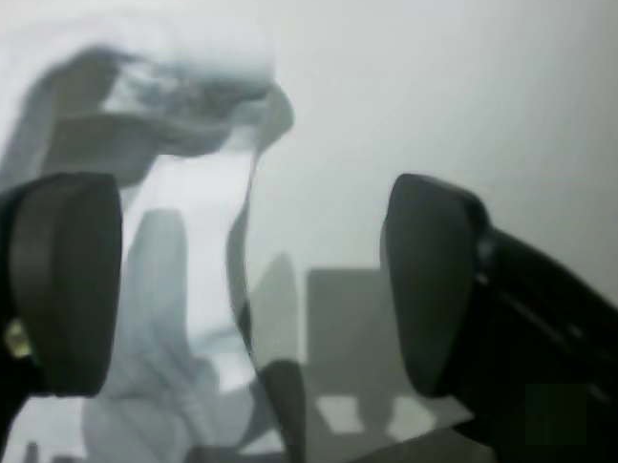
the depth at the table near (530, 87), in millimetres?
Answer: Maybe 165 mm.
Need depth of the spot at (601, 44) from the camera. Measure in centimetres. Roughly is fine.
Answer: It's roughly 17 cm from the lens.
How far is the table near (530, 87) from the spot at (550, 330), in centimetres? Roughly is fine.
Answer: About 12 cm, straight-line.
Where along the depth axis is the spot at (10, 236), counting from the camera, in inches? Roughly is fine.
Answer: 3 in or so.
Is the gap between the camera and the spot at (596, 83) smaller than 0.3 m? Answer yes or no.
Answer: yes
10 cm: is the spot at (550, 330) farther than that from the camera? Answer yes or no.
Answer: no
